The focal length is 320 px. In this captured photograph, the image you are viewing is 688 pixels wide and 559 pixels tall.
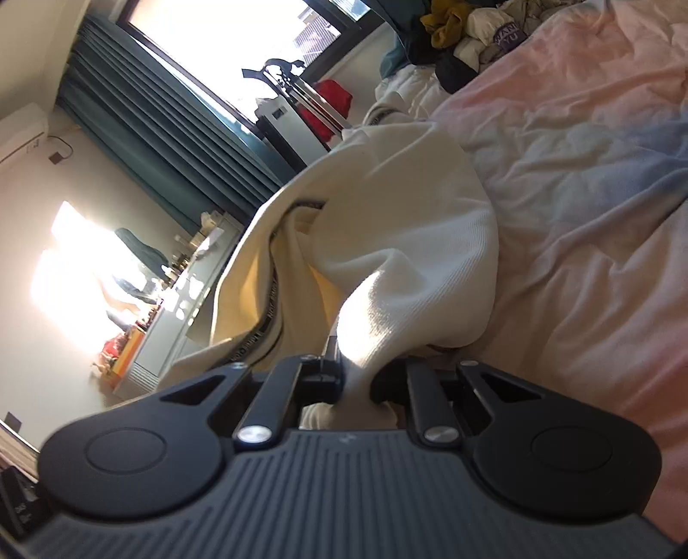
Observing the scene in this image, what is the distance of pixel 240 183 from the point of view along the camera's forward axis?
178.1 cm

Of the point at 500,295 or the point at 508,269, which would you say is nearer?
the point at 500,295

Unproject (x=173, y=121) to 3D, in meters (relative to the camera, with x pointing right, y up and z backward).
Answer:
(-1.038, 0.857, -1.525)

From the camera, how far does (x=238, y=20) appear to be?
1317 millimetres

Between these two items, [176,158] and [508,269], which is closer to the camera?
[508,269]

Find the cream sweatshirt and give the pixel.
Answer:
[400,224]

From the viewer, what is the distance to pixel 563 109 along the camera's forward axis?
10.91 inches

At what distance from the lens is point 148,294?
1.552 meters

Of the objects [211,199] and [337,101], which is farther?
[211,199]

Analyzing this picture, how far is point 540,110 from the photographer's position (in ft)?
1.006

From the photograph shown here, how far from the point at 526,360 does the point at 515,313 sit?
36mm

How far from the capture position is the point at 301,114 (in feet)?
3.918

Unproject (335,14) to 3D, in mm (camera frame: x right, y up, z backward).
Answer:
(-78, 1297, -1259)

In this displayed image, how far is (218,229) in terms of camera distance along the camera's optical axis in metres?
1.652

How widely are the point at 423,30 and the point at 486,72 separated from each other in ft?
2.636

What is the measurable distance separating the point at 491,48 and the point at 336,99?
79.1cm

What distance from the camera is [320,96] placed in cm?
121.2

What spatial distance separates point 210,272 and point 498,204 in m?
1.556
